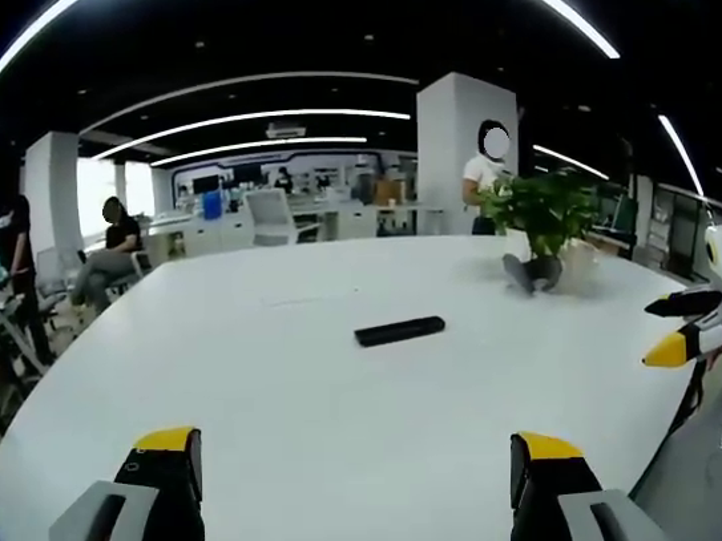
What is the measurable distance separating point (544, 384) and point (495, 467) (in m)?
0.16

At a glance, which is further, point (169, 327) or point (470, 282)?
point (470, 282)

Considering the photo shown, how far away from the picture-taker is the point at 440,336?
1.402ft

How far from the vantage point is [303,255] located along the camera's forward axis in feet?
3.07

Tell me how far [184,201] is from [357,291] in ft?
16.07

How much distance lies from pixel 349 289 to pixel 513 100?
11.130 feet

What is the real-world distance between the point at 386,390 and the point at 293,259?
657 millimetres

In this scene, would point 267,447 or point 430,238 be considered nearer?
point 267,447

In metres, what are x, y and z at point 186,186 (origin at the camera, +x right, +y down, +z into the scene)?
(-3.491, -1.758, 4.721)

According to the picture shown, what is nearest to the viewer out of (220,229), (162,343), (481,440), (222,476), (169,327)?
(222,476)

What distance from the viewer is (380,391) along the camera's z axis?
31.2 cm

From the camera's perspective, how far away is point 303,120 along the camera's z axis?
4.83 m

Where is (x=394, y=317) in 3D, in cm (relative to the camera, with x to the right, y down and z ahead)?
(6.0, 8.4, 50.0)

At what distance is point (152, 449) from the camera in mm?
64

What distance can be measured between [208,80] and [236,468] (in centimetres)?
382.9

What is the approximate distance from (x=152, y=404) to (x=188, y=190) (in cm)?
567.8

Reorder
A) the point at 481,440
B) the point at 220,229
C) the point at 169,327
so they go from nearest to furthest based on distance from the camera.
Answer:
the point at 481,440 < the point at 169,327 < the point at 220,229

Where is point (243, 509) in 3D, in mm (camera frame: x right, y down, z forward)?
(-98, 195, 154)

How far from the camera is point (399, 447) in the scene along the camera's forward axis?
229mm

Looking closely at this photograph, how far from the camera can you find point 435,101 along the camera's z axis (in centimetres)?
283.6

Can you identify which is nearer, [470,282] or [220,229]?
[470,282]

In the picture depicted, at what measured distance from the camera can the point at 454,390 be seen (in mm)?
306

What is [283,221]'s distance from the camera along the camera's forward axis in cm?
200.9
